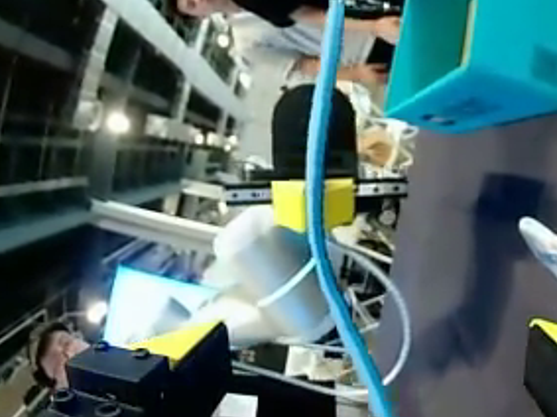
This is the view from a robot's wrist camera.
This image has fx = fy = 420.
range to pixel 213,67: 764.8 centimeters
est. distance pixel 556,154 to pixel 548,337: 40.7 centimeters
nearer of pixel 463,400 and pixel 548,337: pixel 548,337
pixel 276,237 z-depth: 46.0 centimeters
